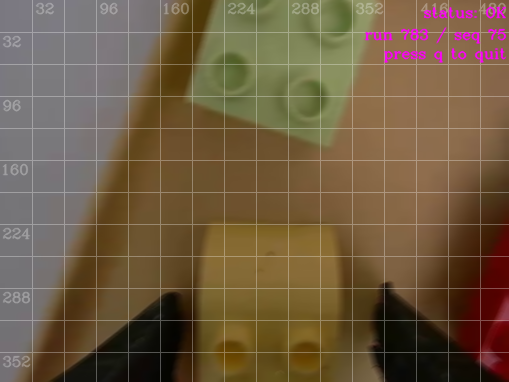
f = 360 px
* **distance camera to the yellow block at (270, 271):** 79 millimetres
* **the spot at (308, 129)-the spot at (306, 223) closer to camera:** The spot at (308, 129)
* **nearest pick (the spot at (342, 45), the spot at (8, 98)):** The spot at (342, 45)
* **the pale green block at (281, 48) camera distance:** 71 millimetres
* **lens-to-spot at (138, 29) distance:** 91 millimetres
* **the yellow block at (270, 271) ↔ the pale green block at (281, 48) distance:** 47 millimetres
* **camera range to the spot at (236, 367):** 76 millimetres
